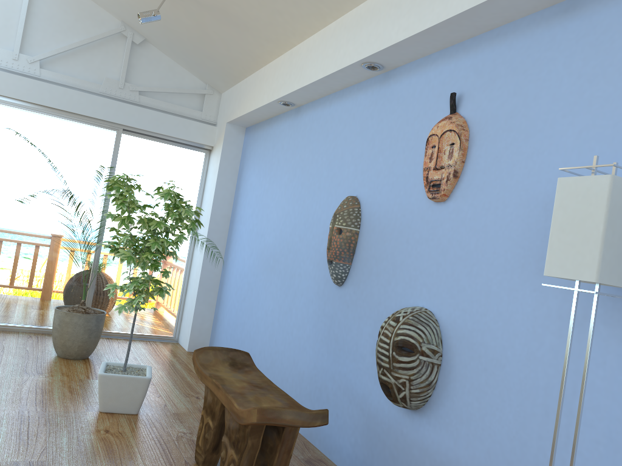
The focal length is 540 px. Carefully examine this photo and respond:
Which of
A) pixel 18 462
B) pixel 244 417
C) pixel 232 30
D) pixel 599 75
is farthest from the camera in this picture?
pixel 232 30

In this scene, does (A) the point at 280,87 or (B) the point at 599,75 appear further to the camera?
(A) the point at 280,87

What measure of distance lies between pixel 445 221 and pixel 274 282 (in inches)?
73.2

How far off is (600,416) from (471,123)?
1294 millimetres

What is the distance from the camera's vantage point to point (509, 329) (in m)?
2.02

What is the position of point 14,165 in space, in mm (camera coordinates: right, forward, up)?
(-2587, 4697, 591)

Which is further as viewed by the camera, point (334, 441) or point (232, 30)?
point (232, 30)

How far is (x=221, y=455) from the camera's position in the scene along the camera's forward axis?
7.75ft

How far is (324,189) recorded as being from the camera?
11.6ft

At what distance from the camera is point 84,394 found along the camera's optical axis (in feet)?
11.1

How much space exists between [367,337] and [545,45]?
63.0 inches

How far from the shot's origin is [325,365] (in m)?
3.16

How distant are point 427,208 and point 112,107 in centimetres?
354

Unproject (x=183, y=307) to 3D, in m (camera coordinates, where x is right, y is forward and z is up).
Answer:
(-1.28, 5.43, -0.76)

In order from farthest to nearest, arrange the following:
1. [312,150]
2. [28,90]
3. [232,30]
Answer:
1. [28,90]
2. [232,30]
3. [312,150]

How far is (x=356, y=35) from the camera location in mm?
3058

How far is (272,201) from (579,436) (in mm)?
3000

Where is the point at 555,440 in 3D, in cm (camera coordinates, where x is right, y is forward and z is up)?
(70, 154, -59)

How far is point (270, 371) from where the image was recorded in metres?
3.83

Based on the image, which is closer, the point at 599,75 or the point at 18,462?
the point at 599,75

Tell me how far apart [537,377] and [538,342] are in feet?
0.40

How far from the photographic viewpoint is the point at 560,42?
2.02 metres

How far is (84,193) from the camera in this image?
4954mm
